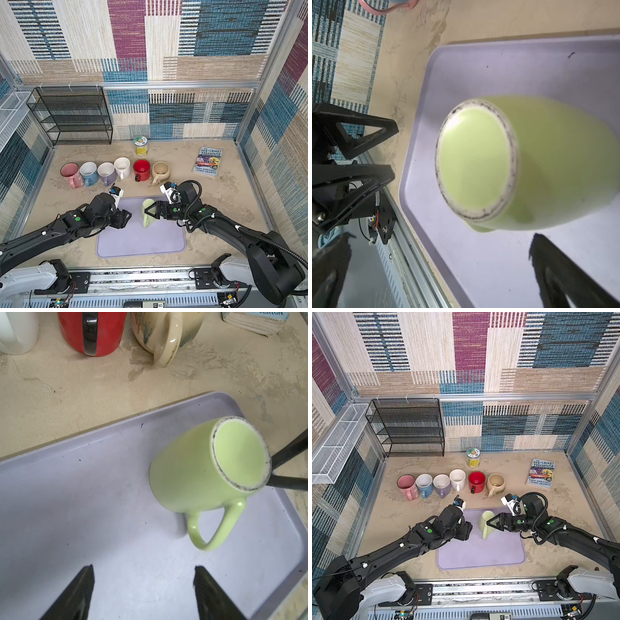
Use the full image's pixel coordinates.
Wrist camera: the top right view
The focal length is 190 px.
fingertip centering move for the mug at pixel column 541, row 162: 1.7 inches right, then 1.6 inches up.
the mug at pixel column 541, row 162 along-axis offset from the jaw tips: 0.3 inches.
